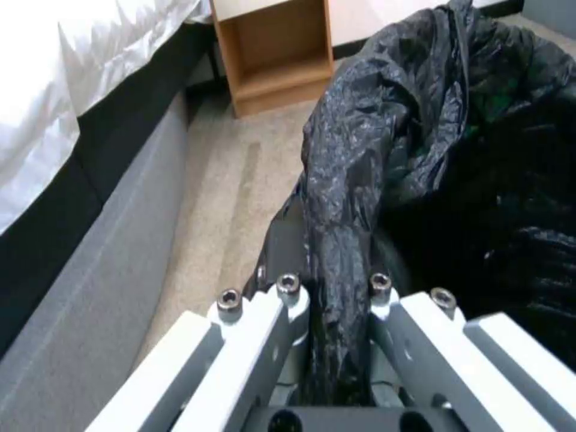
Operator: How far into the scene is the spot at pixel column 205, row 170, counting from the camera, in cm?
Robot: 92.8 centimetres
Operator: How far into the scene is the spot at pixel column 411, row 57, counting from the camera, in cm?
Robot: 13.1 centimetres
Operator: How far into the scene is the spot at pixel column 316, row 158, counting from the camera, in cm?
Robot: 11.0 centimetres
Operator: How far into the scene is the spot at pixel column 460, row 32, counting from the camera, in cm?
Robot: 13.7 centimetres
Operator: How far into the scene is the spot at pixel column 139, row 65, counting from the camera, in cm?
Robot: 61.3 centimetres
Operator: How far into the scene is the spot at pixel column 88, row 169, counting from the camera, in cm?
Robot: 48.9 centimetres
